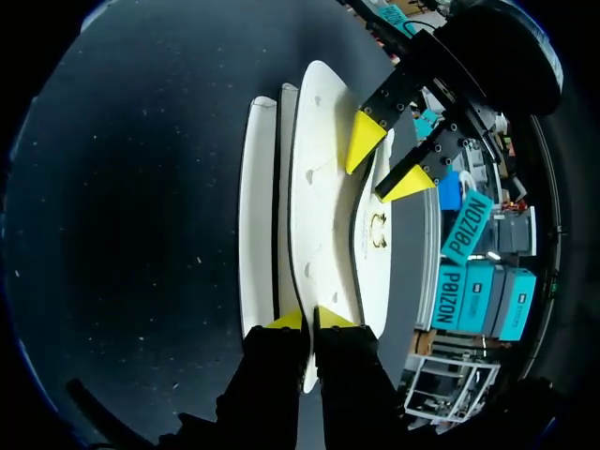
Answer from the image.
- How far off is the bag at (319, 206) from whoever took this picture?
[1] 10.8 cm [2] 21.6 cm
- 1
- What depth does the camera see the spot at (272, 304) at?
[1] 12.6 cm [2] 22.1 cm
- 1
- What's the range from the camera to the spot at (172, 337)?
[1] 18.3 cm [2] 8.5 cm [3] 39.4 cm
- 2
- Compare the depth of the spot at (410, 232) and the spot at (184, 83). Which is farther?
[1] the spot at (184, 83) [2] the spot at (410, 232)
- 2
